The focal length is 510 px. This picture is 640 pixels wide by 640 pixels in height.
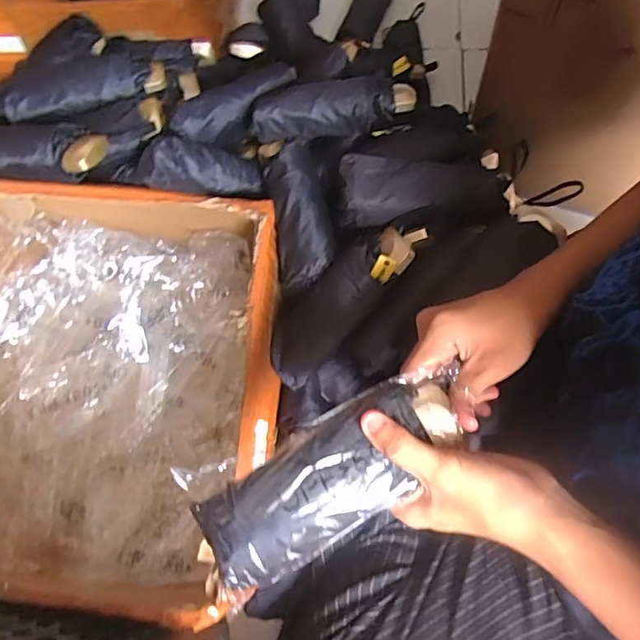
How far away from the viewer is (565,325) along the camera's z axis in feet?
1.140

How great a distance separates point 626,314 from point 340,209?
0.295 m

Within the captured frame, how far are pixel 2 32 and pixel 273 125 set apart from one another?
423 mm

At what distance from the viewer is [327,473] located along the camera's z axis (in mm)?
304

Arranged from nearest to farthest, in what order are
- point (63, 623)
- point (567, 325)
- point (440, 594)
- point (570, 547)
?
1. point (570, 547)
2. point (567, 325)
3. point (63, 623)
4. point (440, 594)

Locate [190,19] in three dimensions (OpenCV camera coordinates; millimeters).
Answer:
(-169, -399, 672)

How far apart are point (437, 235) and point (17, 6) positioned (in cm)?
61.2

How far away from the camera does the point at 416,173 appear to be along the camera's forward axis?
0.475 m

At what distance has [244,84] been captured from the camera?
1.873ft

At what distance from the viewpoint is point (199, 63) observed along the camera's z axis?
67.1 centimetres

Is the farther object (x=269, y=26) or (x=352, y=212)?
(x=269, y=26)

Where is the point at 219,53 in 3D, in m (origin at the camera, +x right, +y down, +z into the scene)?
(-0.147, -0.397, 0.753)

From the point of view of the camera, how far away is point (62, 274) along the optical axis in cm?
62.6

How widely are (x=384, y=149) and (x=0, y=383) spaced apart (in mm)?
507

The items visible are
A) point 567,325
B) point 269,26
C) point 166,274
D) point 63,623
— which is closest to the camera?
point 567,325

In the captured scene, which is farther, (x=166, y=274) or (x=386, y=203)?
(x=166, y=274)

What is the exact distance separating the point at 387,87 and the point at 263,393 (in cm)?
34.0

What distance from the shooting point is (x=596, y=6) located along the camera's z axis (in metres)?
0.432

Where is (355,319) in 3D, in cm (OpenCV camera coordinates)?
(3.4, -0.1, 47.7)

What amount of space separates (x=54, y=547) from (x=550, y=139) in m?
0.694

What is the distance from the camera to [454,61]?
83.3 centimetres

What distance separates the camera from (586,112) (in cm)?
51.1

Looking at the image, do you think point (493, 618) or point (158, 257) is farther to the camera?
point (158, 257)
